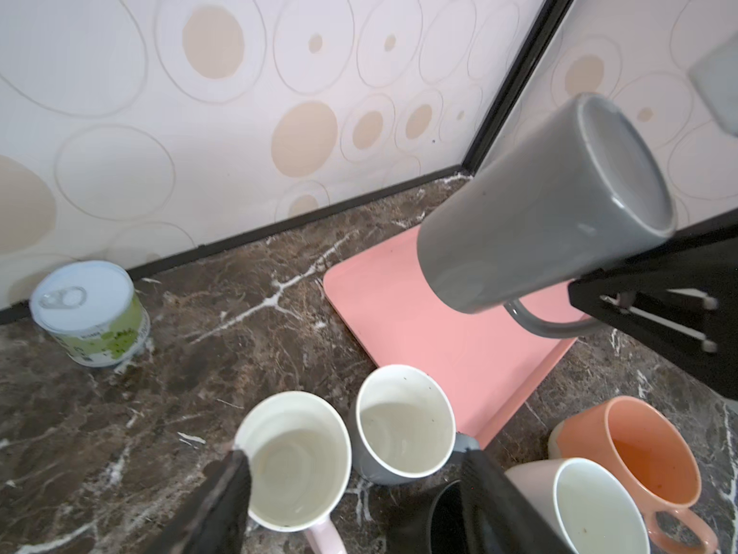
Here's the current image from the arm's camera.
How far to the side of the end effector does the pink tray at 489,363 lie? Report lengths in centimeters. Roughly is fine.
18 right
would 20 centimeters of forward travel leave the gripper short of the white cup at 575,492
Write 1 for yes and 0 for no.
0
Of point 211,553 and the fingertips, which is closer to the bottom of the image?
point 211,553
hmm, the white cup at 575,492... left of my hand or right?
right
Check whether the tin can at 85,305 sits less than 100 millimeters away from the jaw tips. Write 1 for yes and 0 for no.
0
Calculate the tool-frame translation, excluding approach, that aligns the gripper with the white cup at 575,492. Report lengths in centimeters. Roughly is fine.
21 right; 22 down
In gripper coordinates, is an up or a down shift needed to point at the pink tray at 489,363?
down
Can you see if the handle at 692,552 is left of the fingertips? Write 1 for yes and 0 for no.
0
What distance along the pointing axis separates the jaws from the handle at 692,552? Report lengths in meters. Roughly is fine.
0.08
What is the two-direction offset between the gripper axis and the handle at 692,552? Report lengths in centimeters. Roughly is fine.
29 right; 23 down
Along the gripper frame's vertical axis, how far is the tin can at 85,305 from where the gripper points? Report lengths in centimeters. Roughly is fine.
6 down
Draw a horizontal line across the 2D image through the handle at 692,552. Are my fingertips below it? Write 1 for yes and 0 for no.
0
